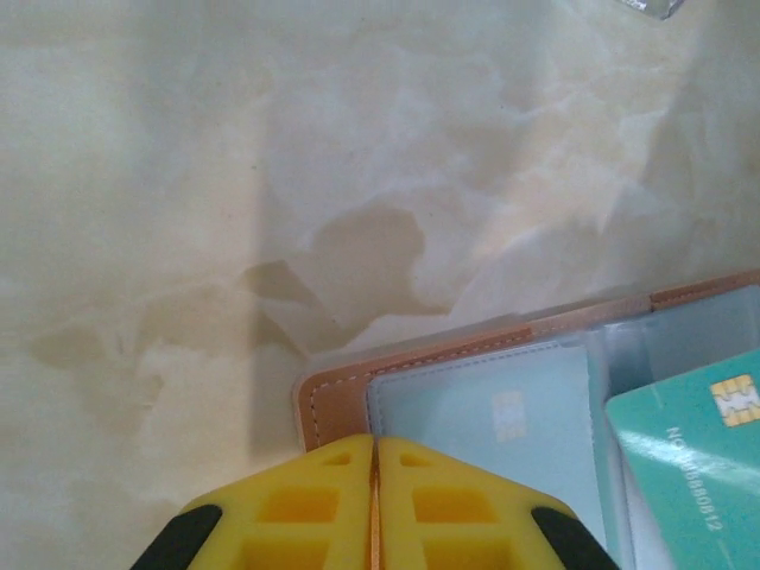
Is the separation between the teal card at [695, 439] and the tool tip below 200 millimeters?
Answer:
yes
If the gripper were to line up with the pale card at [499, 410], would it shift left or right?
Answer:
right
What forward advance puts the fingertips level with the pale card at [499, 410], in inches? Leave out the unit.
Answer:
0.6
